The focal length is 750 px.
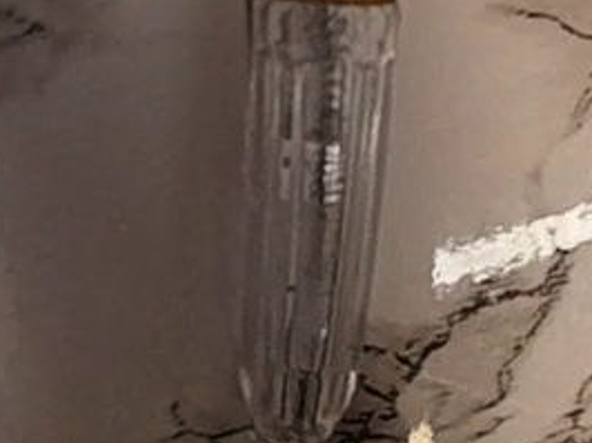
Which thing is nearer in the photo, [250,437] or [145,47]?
[145,47]

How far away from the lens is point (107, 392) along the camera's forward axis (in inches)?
3.74

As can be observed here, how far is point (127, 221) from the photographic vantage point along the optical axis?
8.6 cm

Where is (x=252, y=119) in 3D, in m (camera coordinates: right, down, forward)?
(-0.005, -0.011, 0.081)

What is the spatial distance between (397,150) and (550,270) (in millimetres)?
27

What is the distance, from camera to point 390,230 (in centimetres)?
8.9

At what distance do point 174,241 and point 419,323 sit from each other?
3.3 cm

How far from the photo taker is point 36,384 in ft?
0.31

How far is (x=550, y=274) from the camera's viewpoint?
0.09 meters

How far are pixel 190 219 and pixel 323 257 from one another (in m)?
0.02

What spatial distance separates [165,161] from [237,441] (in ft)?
0.14

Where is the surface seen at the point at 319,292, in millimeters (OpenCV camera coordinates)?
(3, 9, 90)

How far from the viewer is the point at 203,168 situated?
3.30 inches

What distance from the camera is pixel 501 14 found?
80mm

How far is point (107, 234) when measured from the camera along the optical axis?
0.282ft

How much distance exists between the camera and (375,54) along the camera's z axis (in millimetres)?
76

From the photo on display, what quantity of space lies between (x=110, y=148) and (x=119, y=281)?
0.02m

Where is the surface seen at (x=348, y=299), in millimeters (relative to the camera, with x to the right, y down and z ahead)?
(6, 9, 91)

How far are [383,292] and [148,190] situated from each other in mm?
31
